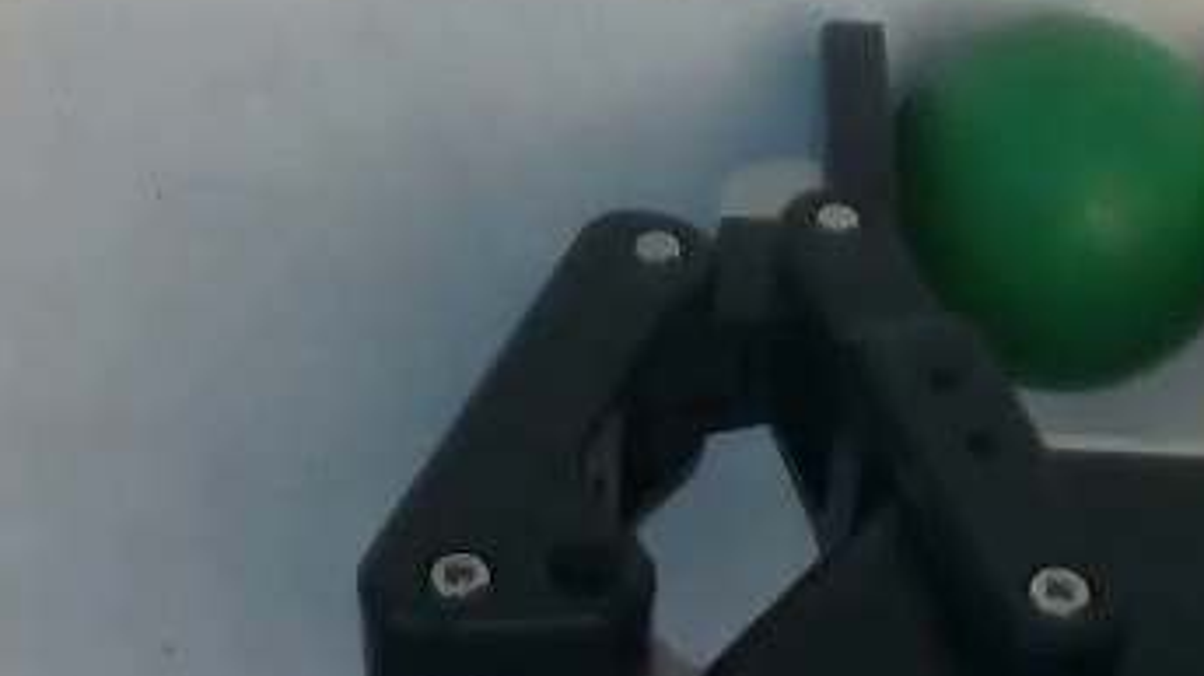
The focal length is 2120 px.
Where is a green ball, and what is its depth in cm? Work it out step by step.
Location: (1065, 152)
Endpoints: (974, 44), (1174, 344)
Apparent size = sqrt((1174 - 974)^2 + (344 - 44)^2) = 361 px
Real size ≈ 4.2 cm
Depth = focal length * real size / apparent size = 2120 * 4.2 / 361 = 24.7 cm
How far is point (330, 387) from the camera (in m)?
0.29
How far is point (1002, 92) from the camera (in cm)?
24.1
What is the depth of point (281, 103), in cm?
26.4
